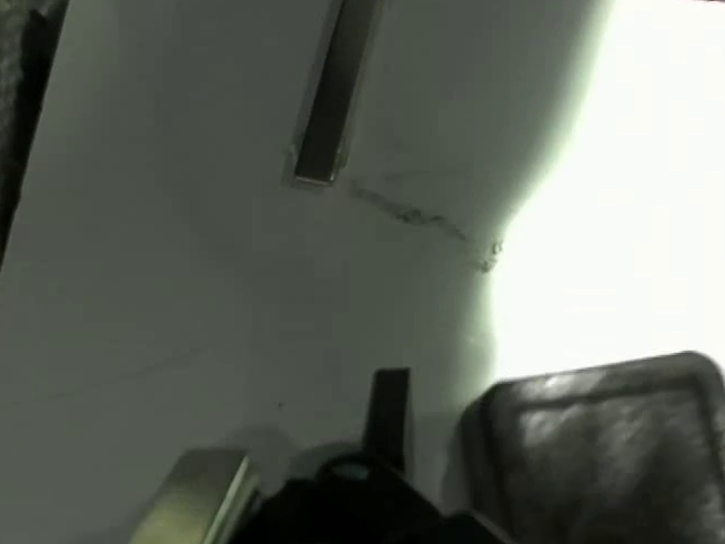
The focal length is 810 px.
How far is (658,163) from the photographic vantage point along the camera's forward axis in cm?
20.3

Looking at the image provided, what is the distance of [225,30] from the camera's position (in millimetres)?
225

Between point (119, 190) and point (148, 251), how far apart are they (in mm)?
18

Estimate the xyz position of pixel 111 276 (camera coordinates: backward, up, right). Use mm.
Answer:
(-203, -2, -59)

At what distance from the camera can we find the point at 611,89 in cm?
21.2

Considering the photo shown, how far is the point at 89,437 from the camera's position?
189 millimetres

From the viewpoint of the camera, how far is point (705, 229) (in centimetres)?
19.5

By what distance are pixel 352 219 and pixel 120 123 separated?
0.212ft

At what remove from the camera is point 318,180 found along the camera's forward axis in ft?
0.679

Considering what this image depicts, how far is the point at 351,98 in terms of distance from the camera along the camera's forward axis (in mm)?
215

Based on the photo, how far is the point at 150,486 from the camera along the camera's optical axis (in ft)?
0.601

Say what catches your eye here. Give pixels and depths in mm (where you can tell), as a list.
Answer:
- dark block (618,476)
- desk (190,276): 201 mm

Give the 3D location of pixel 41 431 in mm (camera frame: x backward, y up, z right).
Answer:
(-190, -36, -71)

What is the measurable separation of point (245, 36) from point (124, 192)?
0.053 meters

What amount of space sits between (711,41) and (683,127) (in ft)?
0.093
